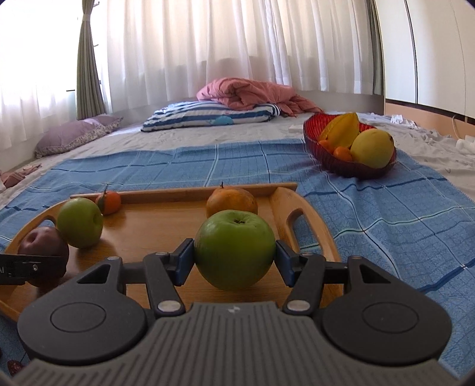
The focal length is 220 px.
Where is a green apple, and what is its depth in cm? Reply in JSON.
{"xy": [234, 249], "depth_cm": 11.2}
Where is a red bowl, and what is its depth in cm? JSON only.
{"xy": [351, 166], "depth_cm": 35.7}
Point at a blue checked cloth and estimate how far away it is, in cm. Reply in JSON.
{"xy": [386, 214], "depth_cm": 24.3}
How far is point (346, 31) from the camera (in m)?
1.221
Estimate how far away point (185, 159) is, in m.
0.508
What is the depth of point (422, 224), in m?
0.210
